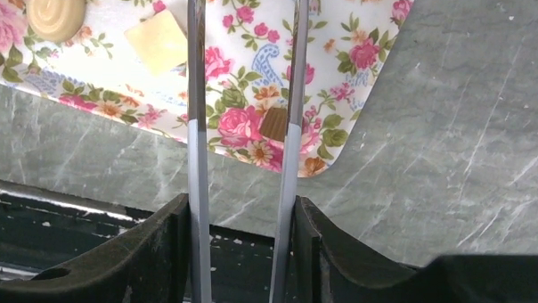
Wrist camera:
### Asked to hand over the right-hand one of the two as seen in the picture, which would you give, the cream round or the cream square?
the cream square

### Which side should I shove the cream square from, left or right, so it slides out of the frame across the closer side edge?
right

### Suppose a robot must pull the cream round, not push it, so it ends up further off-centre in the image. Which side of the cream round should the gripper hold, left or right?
left

